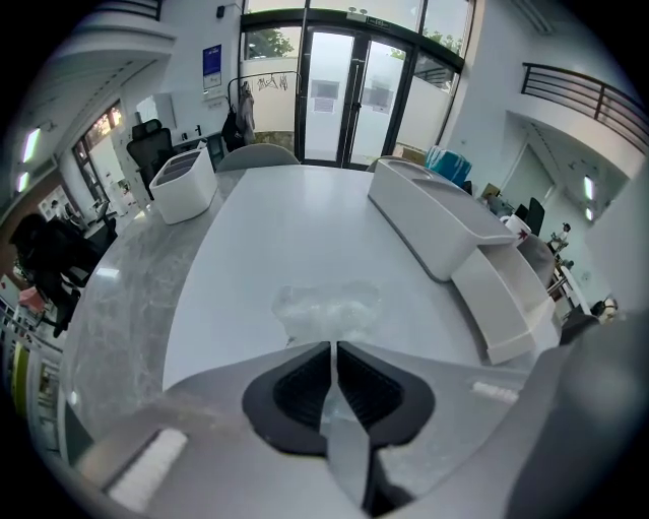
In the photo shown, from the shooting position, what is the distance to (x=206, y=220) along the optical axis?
23.5 cm

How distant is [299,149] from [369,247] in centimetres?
275.0

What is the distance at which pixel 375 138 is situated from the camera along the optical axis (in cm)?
212.8

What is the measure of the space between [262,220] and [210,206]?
0.142 meters

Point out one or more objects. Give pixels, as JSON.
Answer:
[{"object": "crumpled clear plastic bag", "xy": [328, 304]}]

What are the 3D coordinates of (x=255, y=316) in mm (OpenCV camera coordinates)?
(-67, 55, 137)

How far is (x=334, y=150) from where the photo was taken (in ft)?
7.576

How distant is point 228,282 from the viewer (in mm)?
158

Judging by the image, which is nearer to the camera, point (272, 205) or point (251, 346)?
point (251, 346)

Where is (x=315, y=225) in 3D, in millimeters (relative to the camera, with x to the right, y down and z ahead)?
(-14, -52, 237)

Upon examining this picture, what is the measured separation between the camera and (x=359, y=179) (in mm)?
399

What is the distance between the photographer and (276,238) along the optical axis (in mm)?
212

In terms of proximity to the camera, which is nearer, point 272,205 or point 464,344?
point 464,344

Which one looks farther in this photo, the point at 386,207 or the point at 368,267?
the point at 386,207

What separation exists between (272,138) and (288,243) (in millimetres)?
2796

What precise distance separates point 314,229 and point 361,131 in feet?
9.166

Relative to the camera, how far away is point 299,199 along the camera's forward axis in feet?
0.958

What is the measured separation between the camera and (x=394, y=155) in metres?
2.164
